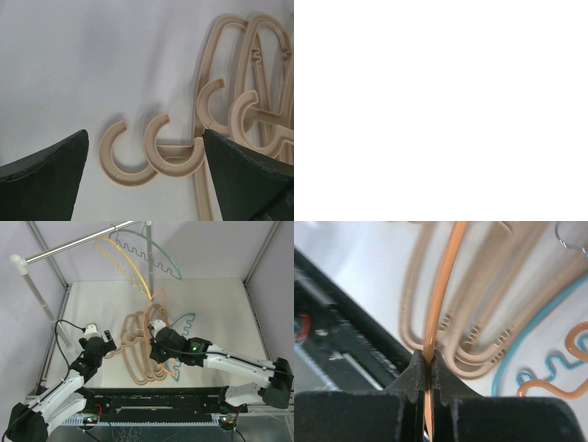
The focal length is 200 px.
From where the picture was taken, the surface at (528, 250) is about 11.1 inches away.
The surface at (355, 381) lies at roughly 14.5 inches from the camera.
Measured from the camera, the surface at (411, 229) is 12.8 inches away.
